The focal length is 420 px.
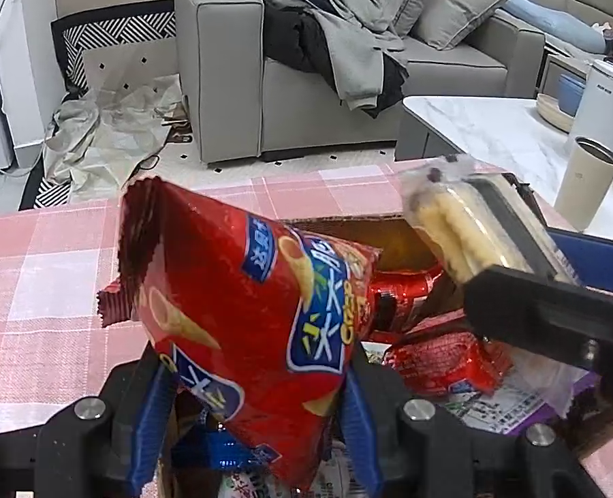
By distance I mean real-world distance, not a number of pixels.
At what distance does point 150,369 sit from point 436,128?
103.9cm

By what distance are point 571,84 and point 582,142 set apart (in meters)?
0.64

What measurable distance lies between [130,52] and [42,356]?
7.056 feet

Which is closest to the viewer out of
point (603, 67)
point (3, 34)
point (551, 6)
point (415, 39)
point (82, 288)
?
point (82, 288)

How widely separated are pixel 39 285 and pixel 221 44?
1.04 meters

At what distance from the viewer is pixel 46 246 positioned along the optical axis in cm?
40.5

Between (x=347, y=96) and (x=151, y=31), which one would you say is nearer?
(x=347, y=96)

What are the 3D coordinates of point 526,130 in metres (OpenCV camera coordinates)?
(0.677, -0.343, 1.104)

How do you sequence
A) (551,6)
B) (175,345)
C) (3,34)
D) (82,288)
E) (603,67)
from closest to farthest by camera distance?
(175,345), (82,288), (603,67), (3,34), (551,6)

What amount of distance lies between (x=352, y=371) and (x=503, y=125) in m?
1.22

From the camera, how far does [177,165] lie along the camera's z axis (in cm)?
154.9

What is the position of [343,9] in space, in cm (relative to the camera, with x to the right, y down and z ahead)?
(16.6, -92.7, 143.5)

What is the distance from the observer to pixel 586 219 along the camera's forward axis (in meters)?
0.71

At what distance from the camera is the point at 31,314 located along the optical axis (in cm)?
33.4

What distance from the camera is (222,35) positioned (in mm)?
1140

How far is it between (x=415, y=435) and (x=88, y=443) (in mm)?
63

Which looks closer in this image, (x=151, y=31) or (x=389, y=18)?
(x=389, y=18)

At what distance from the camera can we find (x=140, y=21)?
6.133ft

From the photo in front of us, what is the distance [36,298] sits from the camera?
34.9cm

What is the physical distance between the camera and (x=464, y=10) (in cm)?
168.4

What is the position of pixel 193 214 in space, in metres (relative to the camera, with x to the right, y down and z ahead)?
(-0.023, -0.007, 0.083)

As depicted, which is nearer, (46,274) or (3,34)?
(46,274)

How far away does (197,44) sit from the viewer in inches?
45.47
